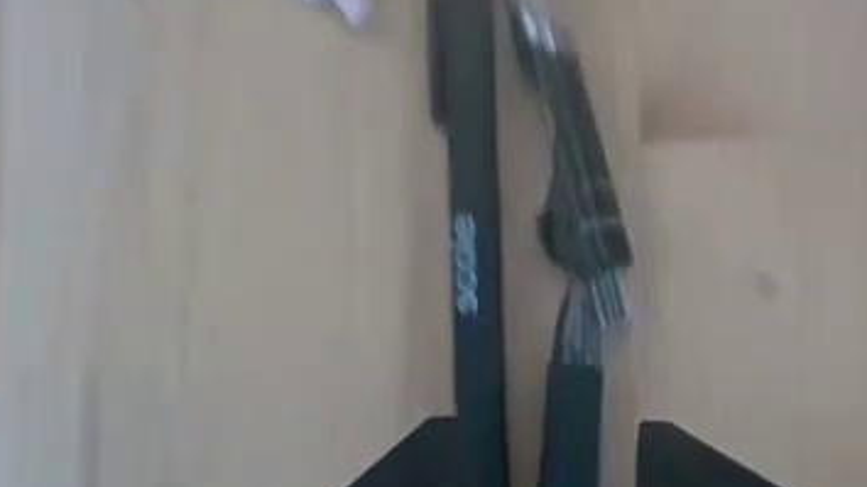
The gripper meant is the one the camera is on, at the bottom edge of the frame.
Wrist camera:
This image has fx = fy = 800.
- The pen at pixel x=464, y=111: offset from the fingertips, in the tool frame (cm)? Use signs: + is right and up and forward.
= (-1.2, 4.2, 6.5)
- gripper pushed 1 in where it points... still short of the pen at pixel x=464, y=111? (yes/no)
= yes
